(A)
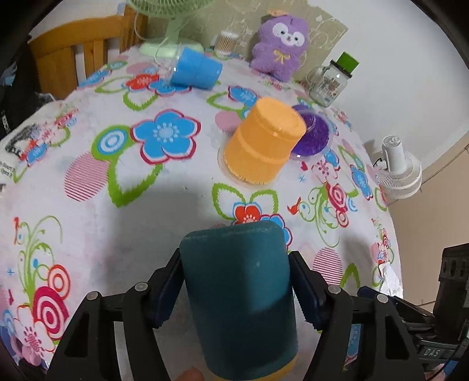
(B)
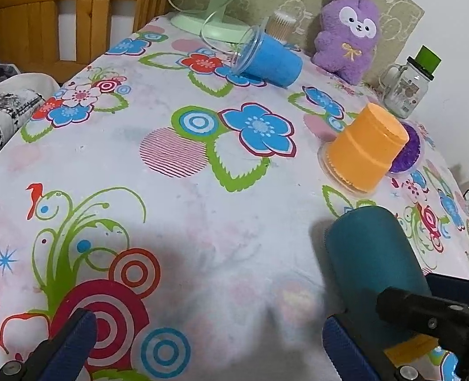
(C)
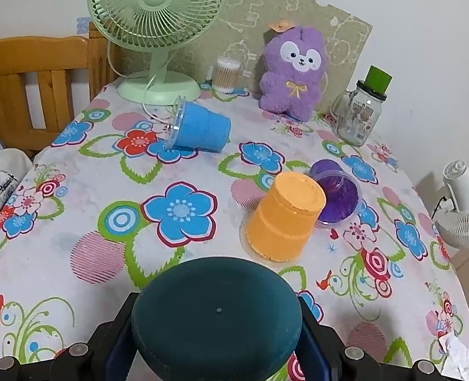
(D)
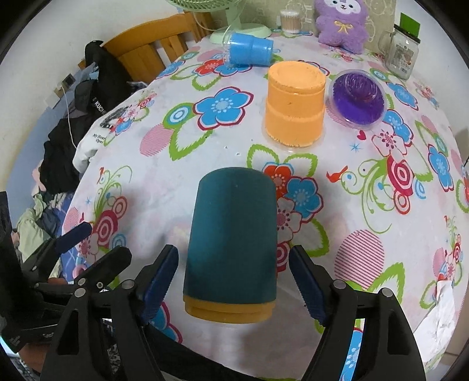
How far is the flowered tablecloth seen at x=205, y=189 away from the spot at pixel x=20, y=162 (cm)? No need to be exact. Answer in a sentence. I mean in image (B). I'd say 15 centimetres.
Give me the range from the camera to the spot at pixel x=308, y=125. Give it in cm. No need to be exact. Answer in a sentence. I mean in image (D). I'd estimate 15 centimetres.
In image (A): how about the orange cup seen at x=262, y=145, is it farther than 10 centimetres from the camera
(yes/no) Yes.
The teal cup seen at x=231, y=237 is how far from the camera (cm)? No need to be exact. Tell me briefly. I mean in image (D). Maybe 11 centimetres.
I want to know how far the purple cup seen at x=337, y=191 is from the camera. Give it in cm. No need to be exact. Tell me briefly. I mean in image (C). 35 centimetres, roughly.
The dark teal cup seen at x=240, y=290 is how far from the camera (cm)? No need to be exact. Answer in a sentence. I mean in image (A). Its depth is about 8 centimetres.
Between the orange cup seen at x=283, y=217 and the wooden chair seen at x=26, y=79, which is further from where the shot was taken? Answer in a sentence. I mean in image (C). The wooden chair, it's more distant.
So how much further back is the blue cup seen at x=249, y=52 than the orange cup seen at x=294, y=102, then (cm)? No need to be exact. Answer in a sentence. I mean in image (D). My estimate is 9 centimetres.
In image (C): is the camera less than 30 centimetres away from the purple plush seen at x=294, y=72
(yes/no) No.
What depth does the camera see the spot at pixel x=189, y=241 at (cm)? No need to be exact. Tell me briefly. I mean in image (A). Maybe 10 centimetres.
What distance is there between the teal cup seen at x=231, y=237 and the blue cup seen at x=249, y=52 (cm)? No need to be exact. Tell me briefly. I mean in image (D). About 30 centimetres, straight-line.
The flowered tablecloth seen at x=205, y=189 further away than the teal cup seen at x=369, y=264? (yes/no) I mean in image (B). Yes.
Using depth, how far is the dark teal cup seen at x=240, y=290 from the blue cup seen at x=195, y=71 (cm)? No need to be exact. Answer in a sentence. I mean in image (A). They're about 28 centimetres apart.
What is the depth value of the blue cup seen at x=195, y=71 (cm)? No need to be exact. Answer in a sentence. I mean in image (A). It's about 21 centimetres away.
